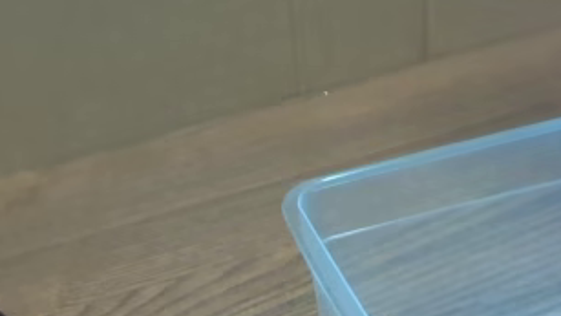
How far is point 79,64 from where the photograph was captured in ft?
1.82

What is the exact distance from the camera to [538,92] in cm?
56.9

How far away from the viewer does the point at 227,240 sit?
425mm

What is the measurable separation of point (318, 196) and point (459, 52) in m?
0.45

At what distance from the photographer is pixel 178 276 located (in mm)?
393

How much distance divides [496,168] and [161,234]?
23.3 centimetres

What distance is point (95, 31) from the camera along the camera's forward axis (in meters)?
0.55

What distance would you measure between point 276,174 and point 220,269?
12.7 centimetres

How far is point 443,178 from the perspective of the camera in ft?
1.05

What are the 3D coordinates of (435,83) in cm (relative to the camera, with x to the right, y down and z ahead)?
(14.6, -7.1, 62.0)

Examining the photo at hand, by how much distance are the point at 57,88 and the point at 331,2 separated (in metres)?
0.28

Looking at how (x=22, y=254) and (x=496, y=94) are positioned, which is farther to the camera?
(x=496, y=94)

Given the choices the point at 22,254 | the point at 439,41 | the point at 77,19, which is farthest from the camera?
the point at 439,41

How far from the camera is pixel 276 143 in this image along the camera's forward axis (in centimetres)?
55.3

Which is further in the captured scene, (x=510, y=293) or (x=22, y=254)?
(x=22, y=254)

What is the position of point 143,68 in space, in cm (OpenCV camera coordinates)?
(-13.6, -8.8, 57.8)

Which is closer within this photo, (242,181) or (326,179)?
(326,179)

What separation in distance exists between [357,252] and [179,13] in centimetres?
33.5

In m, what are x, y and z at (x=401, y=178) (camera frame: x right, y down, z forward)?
(0.057, 0.010, 0.307)

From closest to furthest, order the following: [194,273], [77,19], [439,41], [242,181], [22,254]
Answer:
[194,273], [22,254], [242,181], [77,19], [439,41]

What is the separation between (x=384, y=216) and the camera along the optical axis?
1.035 feet

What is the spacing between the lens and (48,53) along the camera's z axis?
53.9cm

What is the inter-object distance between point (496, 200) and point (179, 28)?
34.2cm
